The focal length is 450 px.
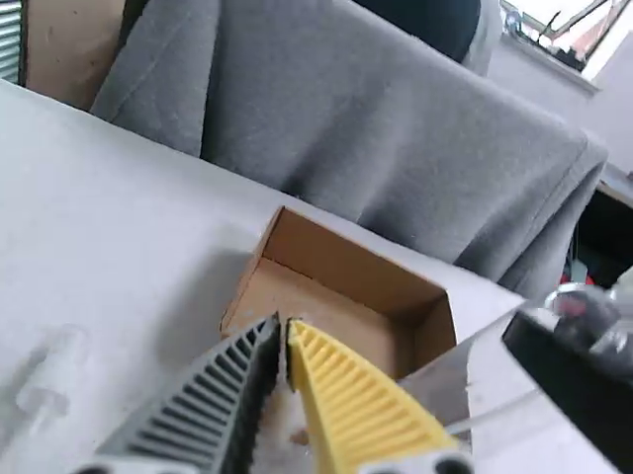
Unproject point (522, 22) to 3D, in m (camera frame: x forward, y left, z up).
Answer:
(2.197, -1.008, 1.069)

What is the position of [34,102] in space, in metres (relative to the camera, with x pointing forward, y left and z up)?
(0.457, 0.290, 0.141)

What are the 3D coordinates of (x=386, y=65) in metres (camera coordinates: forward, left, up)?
(0.447, -0.069, 0.174)

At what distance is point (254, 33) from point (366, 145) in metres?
0.16

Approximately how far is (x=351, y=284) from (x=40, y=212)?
26.6 centimetres

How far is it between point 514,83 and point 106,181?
2385 mm

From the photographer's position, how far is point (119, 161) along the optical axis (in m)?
0.43

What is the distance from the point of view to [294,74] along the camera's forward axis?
46.3cm

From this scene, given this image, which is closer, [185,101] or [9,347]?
[9,347]

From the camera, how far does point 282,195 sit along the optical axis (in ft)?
1.68

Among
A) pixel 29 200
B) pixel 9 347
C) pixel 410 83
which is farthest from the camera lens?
pixel 410 83

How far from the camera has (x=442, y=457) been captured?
7.8 cm

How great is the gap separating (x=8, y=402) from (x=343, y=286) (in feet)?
0.90

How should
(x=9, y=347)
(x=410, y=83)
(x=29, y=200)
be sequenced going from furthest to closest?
(x=410, y=83) → (x=29, y=200) → (x=9, y=347)

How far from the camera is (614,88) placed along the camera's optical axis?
2247 mm

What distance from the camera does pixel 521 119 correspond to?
0.48 meters

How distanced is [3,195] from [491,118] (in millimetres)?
461

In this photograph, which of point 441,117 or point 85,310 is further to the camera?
point 441,117

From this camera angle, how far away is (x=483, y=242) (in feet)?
1.92

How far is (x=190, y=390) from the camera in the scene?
0.09 metres

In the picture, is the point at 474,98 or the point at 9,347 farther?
the point at 474,98

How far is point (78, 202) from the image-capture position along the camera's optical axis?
1.211ft
